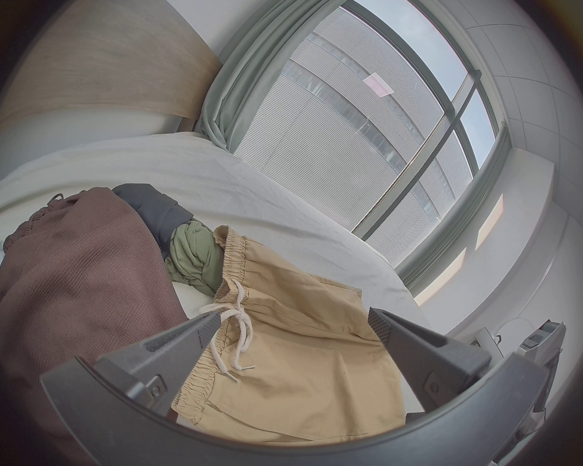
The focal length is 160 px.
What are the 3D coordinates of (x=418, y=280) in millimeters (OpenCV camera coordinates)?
(1558, 583, 1584)

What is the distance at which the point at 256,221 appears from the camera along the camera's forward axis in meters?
0.457

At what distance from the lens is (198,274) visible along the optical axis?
20.6cm

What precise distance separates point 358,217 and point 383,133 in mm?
781

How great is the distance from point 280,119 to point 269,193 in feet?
2.143

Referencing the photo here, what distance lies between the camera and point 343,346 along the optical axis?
270 mm

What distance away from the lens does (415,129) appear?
1.038m

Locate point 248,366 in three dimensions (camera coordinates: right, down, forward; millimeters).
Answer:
(-52, 161, 152)

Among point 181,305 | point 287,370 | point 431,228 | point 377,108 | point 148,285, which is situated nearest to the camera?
point 148,285

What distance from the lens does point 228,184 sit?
54.0 centimetres

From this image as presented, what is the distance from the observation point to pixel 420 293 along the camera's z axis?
1.569m

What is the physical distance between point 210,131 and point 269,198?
60.8 cm

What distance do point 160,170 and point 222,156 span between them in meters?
0.498

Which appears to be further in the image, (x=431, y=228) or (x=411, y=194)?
(x=431, y=228)

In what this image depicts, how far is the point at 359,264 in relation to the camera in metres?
0.758

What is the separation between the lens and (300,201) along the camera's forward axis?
1043 mm

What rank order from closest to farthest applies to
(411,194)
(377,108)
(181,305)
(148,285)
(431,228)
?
(148,285), (181,305), (377,108), (411,194), (431,228)

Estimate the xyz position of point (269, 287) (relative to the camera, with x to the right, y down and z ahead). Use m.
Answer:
(-0.032, 0.078, 0.217)

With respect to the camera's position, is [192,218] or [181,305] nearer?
[181,305]

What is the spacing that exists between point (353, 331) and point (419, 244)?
70.64 inches

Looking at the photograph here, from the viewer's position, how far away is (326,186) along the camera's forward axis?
1264 mm

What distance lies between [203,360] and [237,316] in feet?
0.214
